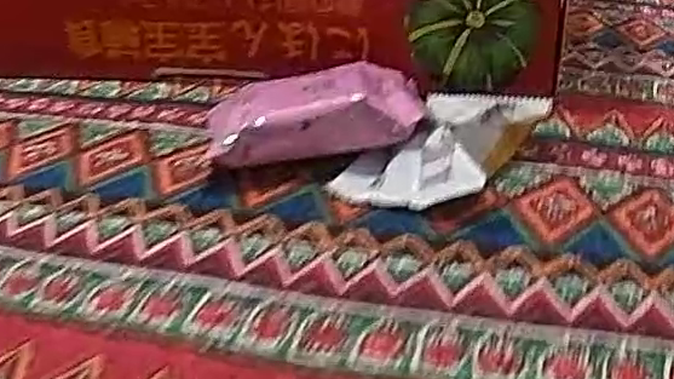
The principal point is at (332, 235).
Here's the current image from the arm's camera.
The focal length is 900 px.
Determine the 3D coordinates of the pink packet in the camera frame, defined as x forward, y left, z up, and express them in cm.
(32.4, -1.2, 5.8)
